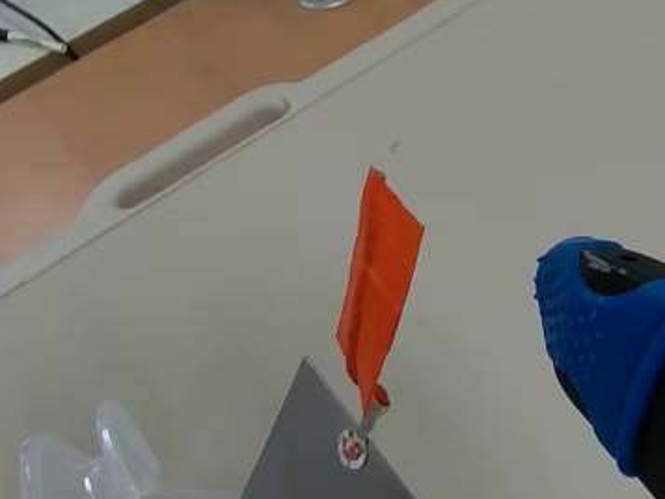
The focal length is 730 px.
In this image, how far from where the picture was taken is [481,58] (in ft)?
1.223

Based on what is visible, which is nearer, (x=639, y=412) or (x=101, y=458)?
(x=639, y=412)

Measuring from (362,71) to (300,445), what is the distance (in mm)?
269

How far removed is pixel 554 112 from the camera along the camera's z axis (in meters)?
0.344

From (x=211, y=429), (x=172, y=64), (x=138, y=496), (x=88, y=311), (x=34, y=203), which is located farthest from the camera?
(x=172, y=64)

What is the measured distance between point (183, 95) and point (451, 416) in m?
0.555

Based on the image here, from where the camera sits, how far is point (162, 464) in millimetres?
270

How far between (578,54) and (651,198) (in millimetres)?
95

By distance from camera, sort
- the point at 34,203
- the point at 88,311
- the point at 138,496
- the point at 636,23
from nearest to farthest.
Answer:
the point at 138,496 → the point at 88,311 → the point at 636,23 → the point at 34,203

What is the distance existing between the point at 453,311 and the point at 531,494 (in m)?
0.075

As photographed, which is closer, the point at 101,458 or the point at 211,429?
the point at 101,458

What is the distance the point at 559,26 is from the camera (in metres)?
0.378

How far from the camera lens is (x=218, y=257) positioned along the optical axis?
0.323 m

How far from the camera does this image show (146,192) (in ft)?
1.190

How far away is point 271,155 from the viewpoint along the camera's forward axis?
355 mm

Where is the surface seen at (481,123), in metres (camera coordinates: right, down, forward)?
(0.070, -0.059, 0.347)

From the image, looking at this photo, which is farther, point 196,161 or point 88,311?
point 196,161

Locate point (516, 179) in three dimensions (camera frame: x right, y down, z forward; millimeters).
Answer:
(81, -31, 324)

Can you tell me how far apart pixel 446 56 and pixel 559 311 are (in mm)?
292

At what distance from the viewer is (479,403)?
0.873ft

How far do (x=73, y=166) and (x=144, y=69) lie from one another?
0.143 metres

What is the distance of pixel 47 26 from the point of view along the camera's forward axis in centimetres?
80.8

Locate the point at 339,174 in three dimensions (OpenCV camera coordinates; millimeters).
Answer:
(3, -35, 342)
